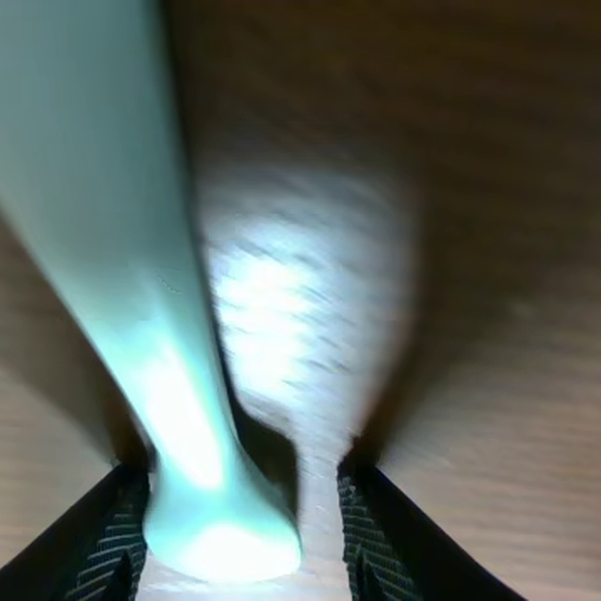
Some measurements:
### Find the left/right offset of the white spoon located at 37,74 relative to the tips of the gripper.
left 1.6 centimetres

